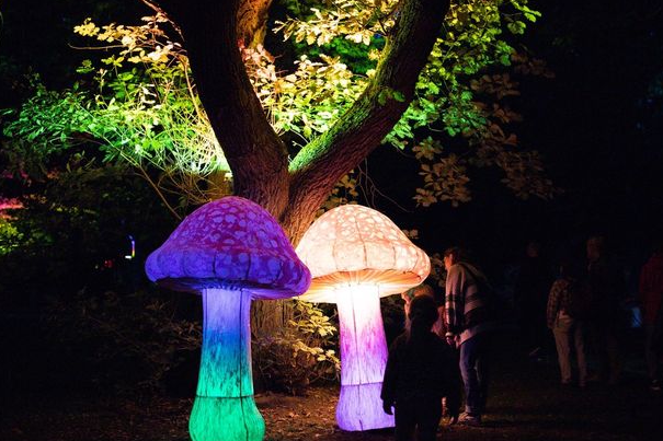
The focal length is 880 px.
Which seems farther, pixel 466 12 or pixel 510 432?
pixel 466 12

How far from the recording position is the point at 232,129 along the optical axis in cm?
945

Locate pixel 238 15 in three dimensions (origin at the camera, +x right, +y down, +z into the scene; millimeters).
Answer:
(-1045, -2297, 9776)

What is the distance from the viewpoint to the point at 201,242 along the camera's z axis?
299 inches

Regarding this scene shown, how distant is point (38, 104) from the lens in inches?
442

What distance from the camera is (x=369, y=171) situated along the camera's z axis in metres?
20.5

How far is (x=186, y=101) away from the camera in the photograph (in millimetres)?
11146

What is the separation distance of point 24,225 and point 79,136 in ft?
5.97

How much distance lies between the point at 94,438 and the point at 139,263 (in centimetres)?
1133

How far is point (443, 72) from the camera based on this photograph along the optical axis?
435 inches

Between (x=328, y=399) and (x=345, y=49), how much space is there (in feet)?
16.5

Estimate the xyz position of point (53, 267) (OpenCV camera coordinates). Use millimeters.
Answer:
(-4295, 727, 13512)

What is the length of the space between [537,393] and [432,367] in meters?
6.01

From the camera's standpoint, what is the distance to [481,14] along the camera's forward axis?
36.0 ft

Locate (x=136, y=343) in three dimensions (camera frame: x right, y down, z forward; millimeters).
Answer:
(-2335, 1468, 10503)

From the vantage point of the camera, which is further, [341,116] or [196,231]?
[341,116]

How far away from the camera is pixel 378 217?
8.74 metres

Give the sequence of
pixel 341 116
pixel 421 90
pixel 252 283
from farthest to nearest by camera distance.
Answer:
pixel 421 90 > pixel 341 116 > pixel 252 283

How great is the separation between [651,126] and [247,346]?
22158mm

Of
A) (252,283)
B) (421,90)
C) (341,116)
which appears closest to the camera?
(252,283)

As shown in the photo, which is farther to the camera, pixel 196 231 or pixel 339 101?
pixel 339 101

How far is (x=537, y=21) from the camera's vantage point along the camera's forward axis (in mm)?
21827

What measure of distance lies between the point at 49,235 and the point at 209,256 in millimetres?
10153
